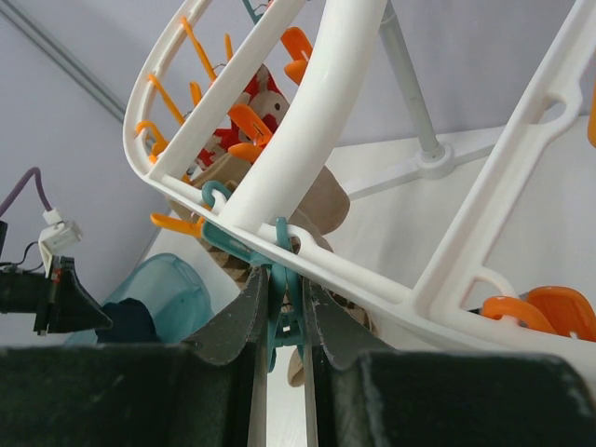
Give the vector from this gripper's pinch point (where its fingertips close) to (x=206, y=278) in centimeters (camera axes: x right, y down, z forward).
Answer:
(-17.1, 8.0, 54.8)

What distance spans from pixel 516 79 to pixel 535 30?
6.9cm

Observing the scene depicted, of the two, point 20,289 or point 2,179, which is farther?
point 2,179

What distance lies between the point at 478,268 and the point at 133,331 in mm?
587

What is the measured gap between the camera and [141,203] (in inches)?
37.38

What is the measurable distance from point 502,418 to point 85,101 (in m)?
0.99

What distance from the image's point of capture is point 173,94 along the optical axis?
31.06 inches

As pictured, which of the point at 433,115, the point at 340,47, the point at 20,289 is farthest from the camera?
the point at 433,115

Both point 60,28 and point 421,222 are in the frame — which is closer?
point 421,222

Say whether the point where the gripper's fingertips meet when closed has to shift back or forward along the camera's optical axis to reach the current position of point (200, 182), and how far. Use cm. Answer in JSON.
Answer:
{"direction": "forward", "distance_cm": 5.1}

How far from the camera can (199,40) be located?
24.87 inches

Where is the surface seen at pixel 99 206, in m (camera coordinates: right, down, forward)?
(-0.474, -0.048, 0.864)

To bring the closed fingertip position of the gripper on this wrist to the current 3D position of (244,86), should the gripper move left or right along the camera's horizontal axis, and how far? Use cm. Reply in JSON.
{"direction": "left", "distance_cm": 2.7}

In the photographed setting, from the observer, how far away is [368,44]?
0.15 m

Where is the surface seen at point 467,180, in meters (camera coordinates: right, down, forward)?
(0.250, -0.068, 0.536)

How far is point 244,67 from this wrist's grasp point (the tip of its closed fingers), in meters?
0.13

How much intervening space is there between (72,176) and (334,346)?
91.0cm

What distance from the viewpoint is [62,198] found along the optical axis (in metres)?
0.80

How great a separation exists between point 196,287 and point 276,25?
1.497ft

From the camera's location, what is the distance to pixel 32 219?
29.73 inches

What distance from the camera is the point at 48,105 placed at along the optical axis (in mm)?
767

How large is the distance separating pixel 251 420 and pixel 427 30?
530 mm

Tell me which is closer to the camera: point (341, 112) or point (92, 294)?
point (341, 112)

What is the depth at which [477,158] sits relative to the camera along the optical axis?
549 millimetres

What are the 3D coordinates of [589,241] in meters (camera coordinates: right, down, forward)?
(0.332, 0.017, 0.409)

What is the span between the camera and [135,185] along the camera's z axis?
3.070ft

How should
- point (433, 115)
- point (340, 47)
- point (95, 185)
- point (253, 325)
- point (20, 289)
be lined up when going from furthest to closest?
point (95, 185) → point (433, 115) → point (20, 289) → point (340, 47) → point (253, 325)
